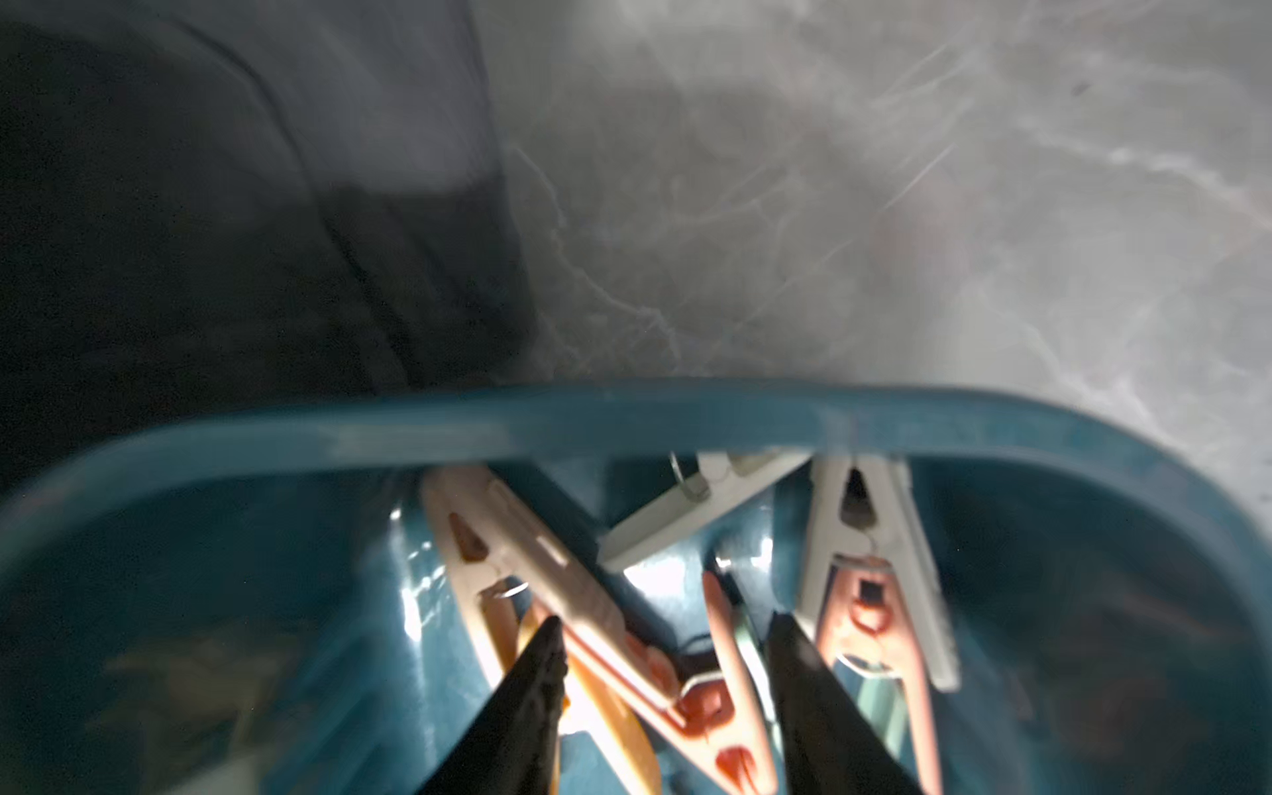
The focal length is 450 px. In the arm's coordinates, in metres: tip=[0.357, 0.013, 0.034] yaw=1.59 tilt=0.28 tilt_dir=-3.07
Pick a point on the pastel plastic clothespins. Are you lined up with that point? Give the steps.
Pastel plastic clothespins: at (543, 565)
Going straight down, the gripper lands at: (660, 583)
Error right in the image ≈ -0.027 m
Error up in the image ≈ 0.012 m
Image right, in the arm's axes = (cos(yaw), sin(yaw)) = (cos(1.59), sin(1.59)) = (-0.019, 1.000)
Image up, in the arm's axes = (-sin(yaw), cos(yaw)) = (-1.000, -0.019)
Move = error right · image right + error up · image up = -0.027 · (-0.019, 1.000) + 0.012 · (-1.000, -0.019) = (-0.011, -0.027) m
Goal = tip + move = (0.357, 0.013) + (-0.011, -0.027) = (0.346, -0.014) m
Distance to move = √((-0.011)² + (-0.027)²) = 0.029 m
Lined up (within 0.02 m)? 0.029 ≥ 0.02, so no
